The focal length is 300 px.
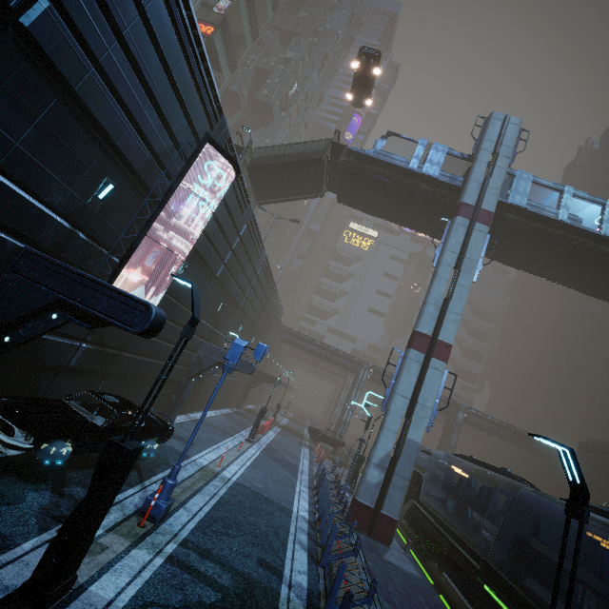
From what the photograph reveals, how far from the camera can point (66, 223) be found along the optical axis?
7719mm

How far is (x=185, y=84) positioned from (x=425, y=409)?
55.5 ft

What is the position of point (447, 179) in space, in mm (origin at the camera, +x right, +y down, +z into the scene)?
(9928, -8675, 21109)

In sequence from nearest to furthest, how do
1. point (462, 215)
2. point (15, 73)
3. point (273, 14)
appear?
point (15, 73) < point (462, 215) < point (273, 14)

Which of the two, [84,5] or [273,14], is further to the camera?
[273,14]

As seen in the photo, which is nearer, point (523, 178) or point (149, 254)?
point (149, 254)

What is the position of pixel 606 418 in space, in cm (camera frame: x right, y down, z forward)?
(5079, 1912, 5119)

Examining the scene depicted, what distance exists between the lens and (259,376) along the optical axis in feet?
116

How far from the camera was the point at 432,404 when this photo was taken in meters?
15.7

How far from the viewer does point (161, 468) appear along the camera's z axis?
1130 cm

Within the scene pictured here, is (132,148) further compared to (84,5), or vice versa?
(132,148)

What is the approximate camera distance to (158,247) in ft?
38.2

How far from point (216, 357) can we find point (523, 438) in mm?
42680

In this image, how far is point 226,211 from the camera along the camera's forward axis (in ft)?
49.7

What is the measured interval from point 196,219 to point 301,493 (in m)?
14.5

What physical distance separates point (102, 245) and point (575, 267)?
28076 millimetres

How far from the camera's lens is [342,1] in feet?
192

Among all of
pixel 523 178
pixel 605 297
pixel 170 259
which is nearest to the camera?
pixel 170 259

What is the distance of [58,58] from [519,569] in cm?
1844

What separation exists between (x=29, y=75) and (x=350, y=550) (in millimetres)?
14734

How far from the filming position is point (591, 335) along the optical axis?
192 ft

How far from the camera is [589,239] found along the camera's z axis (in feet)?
64.6

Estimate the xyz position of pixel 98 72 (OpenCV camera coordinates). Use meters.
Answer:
(-4.81, -5.41, 7.11)
